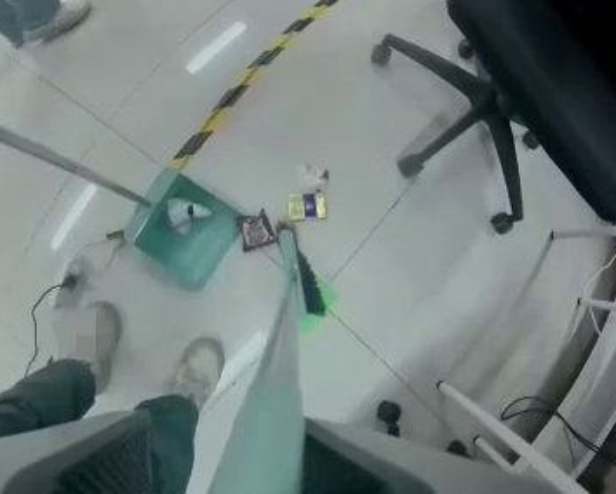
<question>what's the real distance pixel (279, 61) to the dark wrapper at (260, 228)
Measure in centimetres. Digits only. Don't guess: give missing if it isn't shown.</question>
<answer>51.9</answer>
